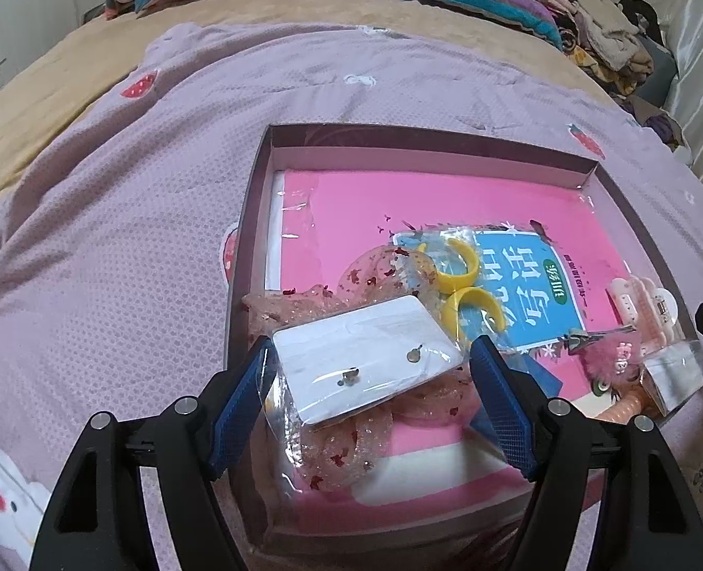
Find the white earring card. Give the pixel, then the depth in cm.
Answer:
[367,355], 11.2 cm

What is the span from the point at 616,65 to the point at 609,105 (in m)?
1.059

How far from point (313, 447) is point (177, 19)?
935 millimetres

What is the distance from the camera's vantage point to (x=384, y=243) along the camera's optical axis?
19.1 centimetres

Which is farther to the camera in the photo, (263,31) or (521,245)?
(263,31)

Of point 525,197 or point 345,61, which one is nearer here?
point 525,197

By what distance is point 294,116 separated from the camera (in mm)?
244

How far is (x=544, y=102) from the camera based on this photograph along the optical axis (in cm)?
35.2

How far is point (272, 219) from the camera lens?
0.630 feet

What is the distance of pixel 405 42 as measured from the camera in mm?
376

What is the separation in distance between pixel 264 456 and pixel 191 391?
0.053 metres

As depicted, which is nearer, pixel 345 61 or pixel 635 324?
pixel 635 324

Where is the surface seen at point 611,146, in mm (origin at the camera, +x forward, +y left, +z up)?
(323, -377, 197)

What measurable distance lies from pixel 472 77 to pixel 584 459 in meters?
0.451

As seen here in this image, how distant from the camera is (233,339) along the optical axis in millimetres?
116

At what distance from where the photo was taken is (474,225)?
205 millimetres

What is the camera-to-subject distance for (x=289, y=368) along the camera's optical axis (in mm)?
106

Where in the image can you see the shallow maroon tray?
(425,137)

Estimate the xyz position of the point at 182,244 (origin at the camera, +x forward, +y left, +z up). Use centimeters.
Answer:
(17.2, 10.1, 2.3)
